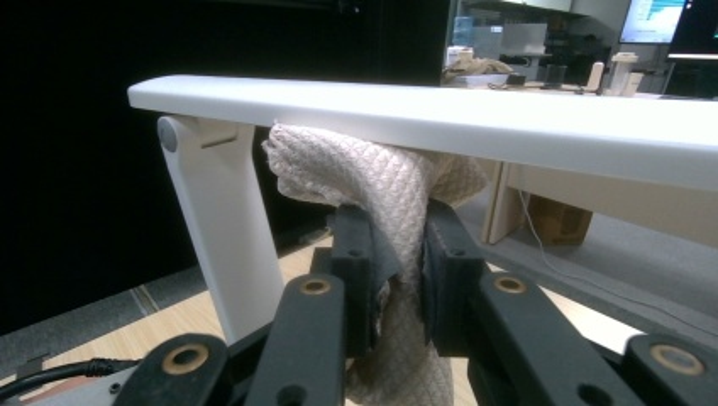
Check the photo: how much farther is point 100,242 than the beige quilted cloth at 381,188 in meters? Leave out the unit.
1.07
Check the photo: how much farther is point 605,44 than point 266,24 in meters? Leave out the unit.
2.79
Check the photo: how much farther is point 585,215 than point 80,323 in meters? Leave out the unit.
0.45
